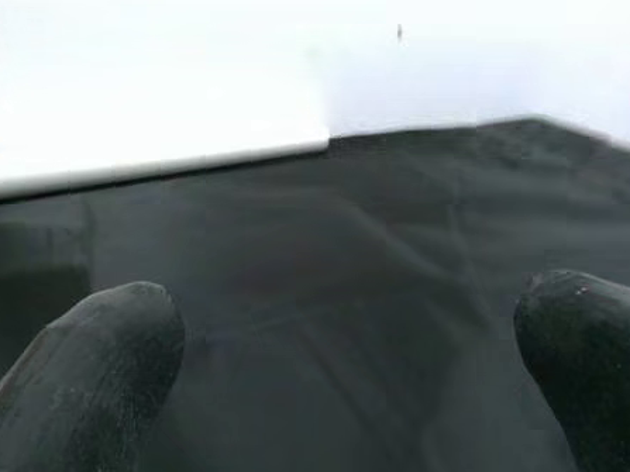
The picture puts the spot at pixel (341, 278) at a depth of 15 inches.
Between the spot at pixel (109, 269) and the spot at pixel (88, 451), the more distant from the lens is the spot at pixel (109, 269).
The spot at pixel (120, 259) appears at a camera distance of 16 inches.
